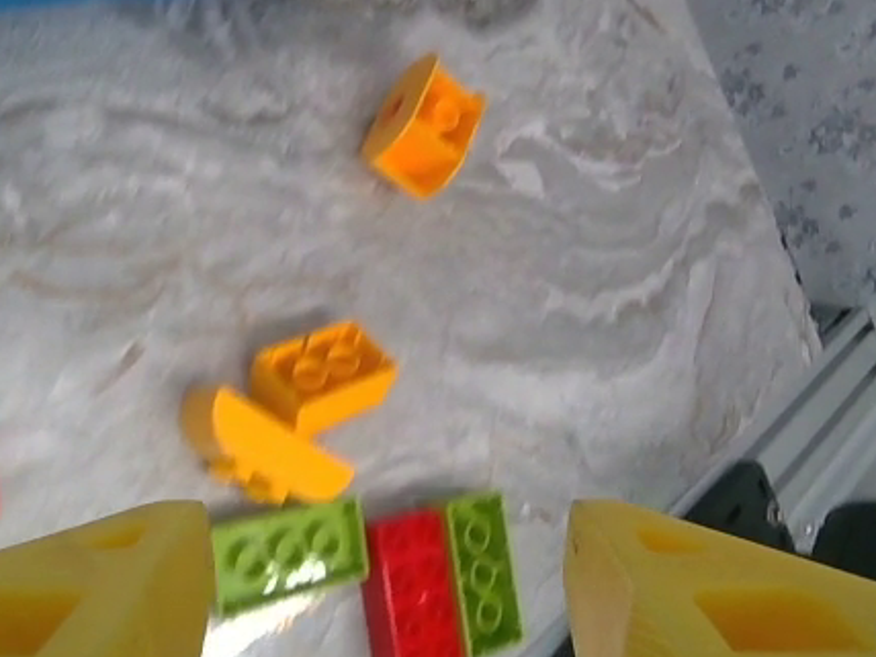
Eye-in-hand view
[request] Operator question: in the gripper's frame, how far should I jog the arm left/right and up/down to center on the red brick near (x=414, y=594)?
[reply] right: 1.2 centimeters, down: 19.2 centimeters
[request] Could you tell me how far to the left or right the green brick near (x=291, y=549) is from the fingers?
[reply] left: 3.5 centimeters
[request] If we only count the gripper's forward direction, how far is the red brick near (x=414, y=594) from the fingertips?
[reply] roughly 15.9 centimeters
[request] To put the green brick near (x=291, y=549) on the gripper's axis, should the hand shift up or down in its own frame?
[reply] down
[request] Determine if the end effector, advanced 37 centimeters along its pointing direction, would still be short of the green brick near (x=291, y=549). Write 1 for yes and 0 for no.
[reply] 0
